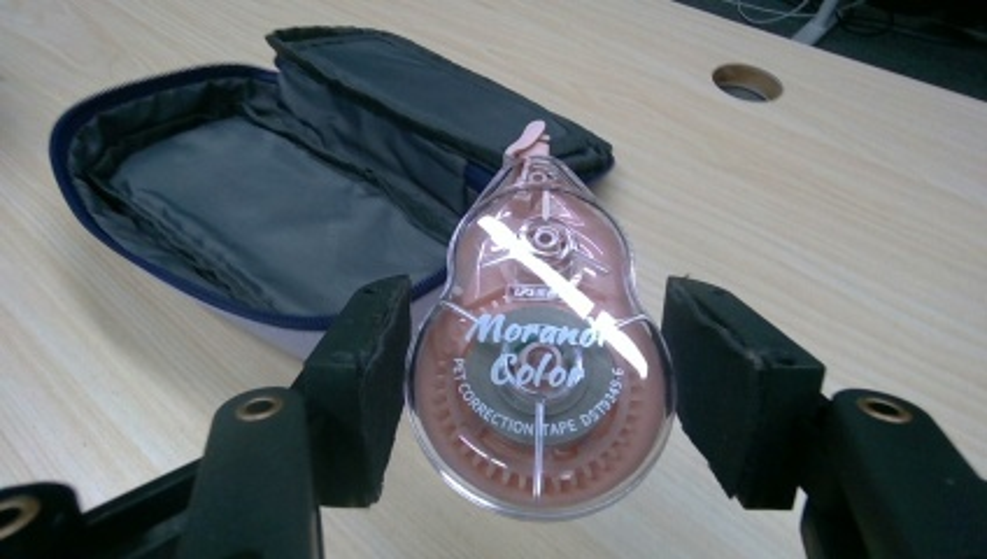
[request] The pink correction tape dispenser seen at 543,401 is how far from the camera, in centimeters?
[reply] 7.9 centimeters
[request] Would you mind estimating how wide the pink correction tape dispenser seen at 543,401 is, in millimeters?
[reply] 42 millimeters
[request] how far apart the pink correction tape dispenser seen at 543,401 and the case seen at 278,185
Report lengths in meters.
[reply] 0.248 meters
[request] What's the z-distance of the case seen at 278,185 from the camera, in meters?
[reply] 0.280 meters
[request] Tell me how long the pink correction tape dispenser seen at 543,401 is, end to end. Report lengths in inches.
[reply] 2.3 inches
